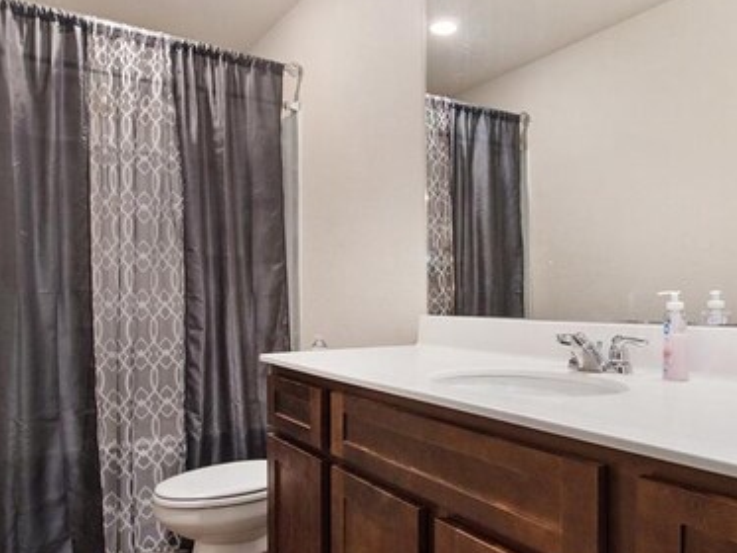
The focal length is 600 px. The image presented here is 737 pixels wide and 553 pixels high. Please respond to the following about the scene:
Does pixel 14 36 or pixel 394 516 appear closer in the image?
pixel 394 516

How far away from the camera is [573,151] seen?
156cm

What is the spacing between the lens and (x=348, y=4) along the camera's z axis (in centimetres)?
245

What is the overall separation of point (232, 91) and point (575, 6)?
157cm

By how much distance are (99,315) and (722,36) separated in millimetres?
2169

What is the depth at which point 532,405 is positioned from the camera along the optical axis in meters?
0.93

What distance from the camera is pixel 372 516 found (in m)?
1.19

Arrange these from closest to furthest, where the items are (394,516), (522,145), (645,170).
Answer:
(394,516) → (645,170) → (522,145)

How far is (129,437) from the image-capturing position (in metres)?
2.34

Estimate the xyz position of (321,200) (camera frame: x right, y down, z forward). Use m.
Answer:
(-0.21, -0.33, 2.67)

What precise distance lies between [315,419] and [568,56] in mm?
1146

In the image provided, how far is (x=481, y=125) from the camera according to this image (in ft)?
6.08

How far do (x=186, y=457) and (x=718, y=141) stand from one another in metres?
2.17

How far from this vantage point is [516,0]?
1727 mm

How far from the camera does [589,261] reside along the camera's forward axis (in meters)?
1.51

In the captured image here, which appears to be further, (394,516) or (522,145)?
(522,145)

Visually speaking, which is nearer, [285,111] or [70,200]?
[70,200]

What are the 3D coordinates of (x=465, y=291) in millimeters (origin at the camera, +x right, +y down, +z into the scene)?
(308, 48, 1878)

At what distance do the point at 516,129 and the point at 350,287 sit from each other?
98cm

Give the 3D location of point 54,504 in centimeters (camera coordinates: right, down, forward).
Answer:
(-114, 83, 219)

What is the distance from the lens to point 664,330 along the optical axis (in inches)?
48.3

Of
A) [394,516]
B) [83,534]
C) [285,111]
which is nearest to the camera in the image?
[394,516]

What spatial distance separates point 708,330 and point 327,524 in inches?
36.8
